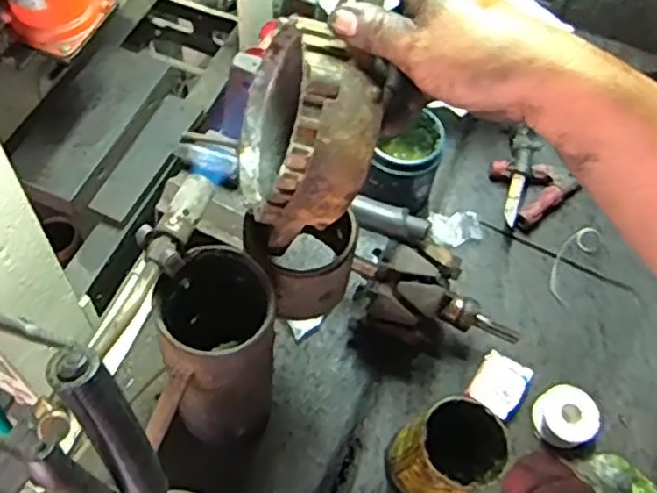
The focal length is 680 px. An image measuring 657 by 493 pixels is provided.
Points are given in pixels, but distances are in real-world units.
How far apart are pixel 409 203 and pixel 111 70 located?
0.613m

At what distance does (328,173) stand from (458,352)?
1.243 ft

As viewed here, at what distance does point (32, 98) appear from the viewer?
193.7 centimetres

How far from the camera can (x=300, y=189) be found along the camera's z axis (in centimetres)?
43.3

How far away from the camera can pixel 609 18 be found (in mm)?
933

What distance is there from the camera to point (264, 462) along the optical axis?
66.2 centimetres

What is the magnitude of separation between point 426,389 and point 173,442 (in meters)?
0.261

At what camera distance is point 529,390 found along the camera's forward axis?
0.726 metres

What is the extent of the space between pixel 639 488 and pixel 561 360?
0.444 feet

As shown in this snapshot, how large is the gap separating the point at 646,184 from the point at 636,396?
417 millimetres

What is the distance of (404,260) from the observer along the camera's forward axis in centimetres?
66.7

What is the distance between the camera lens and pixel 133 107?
1082mm

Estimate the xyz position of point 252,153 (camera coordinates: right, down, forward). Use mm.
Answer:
(-60, -73, 527)

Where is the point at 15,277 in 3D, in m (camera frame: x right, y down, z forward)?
(-0.360, 0.036, 0.756)

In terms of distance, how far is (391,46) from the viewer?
1.315 ft

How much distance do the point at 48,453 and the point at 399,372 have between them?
45.8 cm

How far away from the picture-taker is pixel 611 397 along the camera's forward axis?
29.03 inches

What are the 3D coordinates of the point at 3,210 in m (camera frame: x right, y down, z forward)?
(-0.335, -0.037, 0.673)
